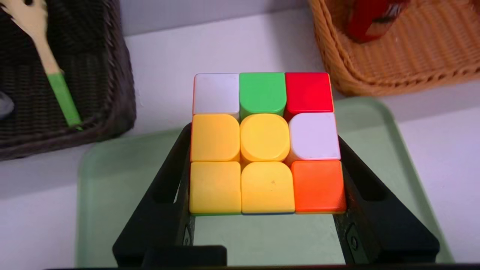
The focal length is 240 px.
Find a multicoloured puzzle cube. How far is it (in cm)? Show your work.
Location: (266, 183)
Opposite edges: (191, 144), (338, 142)
Apparent size = √((338 - 191)² + (144 - 142)²) = 147 px
Real size ≈ 6.0 cm
Distance from the camera = focal length × real size / apparent size = 240 × 6.0 / 147 = 9.8 cm
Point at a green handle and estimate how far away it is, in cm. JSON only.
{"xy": [64, 99], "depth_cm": 26.1}
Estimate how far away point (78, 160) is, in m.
0.300
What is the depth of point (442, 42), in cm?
33.3
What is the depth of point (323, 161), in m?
0.097
